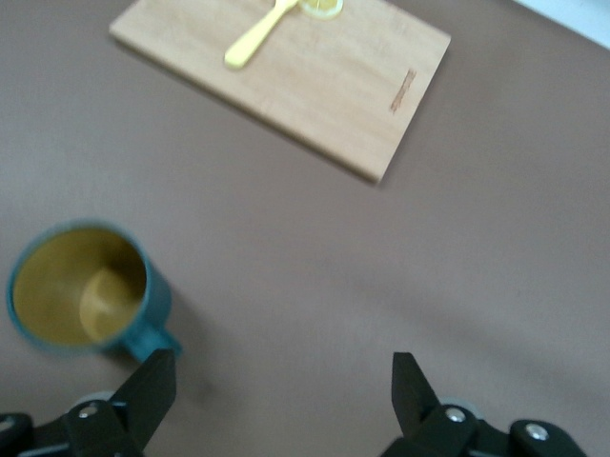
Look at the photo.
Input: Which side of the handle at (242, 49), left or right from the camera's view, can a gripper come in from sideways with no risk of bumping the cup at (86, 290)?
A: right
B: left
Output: A
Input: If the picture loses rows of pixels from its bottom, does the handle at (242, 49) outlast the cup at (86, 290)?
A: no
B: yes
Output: B
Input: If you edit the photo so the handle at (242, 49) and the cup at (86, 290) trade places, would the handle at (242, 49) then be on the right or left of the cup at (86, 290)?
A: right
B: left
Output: B
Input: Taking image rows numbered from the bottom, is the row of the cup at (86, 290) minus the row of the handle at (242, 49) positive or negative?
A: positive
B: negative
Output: B
